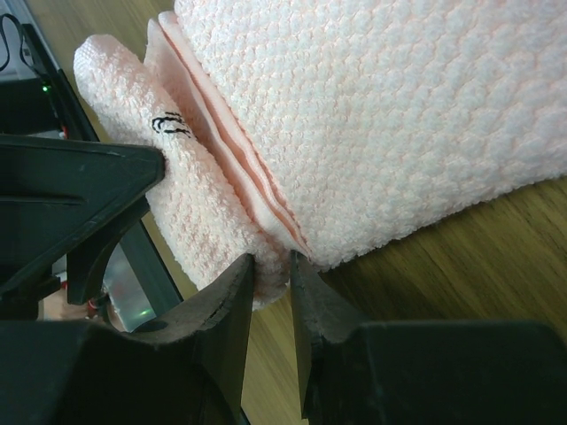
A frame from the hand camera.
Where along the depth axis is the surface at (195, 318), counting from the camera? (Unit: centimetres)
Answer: 8.0
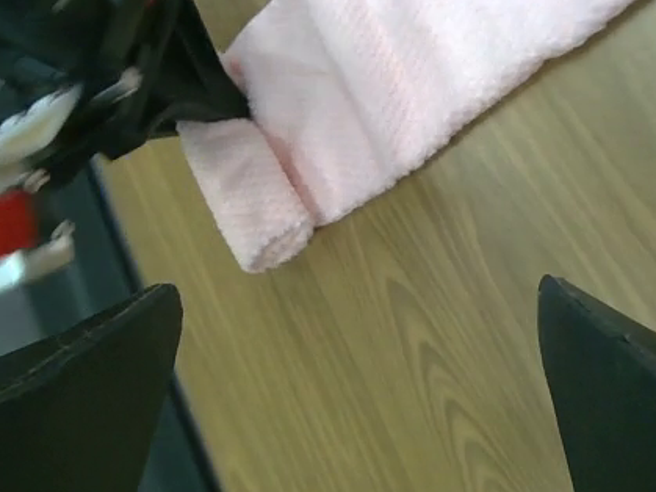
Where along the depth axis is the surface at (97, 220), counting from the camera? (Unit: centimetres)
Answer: 47.6
